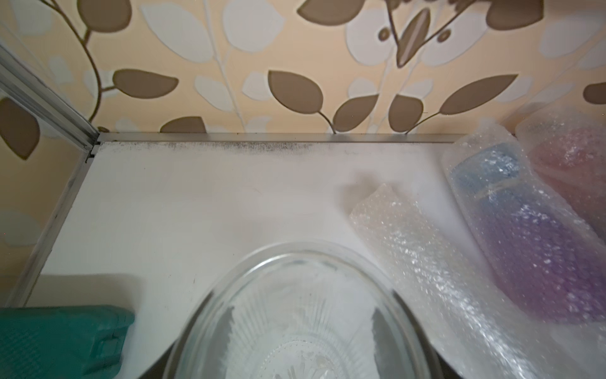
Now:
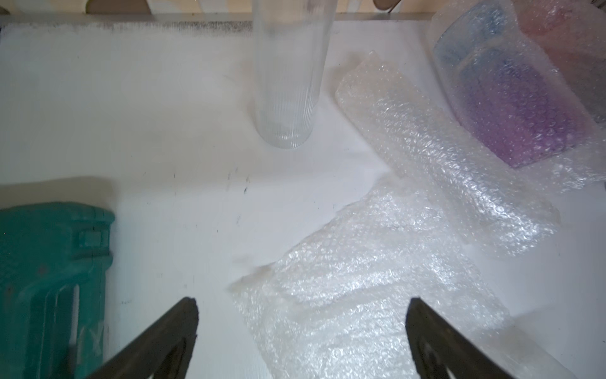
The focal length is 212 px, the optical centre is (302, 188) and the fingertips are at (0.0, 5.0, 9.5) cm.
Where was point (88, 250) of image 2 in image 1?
[101, 361]
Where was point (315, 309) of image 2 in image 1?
out of view
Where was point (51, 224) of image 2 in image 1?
[80, 333]
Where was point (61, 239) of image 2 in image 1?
[83, 350]
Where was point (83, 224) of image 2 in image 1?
[105, 333]
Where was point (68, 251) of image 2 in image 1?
[84, 364]
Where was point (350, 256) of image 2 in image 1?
out of view
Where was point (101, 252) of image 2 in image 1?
[112, 361]
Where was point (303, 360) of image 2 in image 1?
out of view
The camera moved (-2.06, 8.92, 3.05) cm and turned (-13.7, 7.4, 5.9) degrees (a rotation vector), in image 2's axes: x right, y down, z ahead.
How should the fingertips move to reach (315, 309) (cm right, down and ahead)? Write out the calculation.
Same point in image 1: out of view, so can't triangulate
Estimated depth ≈ 26.9 cm
Right of the camera ≈ 1.7 cm
Down from the camera ≈ 14.4 cm
Offset = (right, down, depth) - fingertips = (1.7, 14.4, 26.9) - (0.0, 5.0, 9.5) = (1.7, 9.4, 17.4) cm
Between the fingers? no
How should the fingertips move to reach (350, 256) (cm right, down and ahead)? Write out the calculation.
Same point in image 1: out of view, so can't triangulate
Estimated depth ≈ 29.0 cm
Right of the camera ≈ 6.7 cm
Down from the camera ≈ 8.7 cm
Offset = (right, down, depth) - fingertips = (6.7, 8.7, 29.0) - (0.0, 5.0, 9.5) = (6.7, 3.7, 19.5) cm
Between the fingers? no
